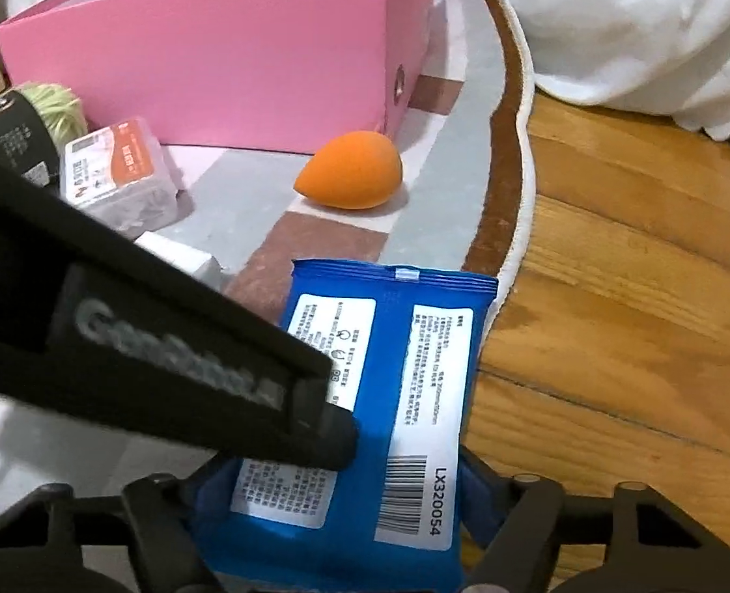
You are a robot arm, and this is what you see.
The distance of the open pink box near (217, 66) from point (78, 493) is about 22.3 centimetres.
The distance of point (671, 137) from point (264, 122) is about 34.2 centimetres.
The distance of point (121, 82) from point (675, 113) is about 44.8 centimetres.
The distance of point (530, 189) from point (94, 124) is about 29.0 centimetres.
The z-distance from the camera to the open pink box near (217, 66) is 24.0 centimetres.
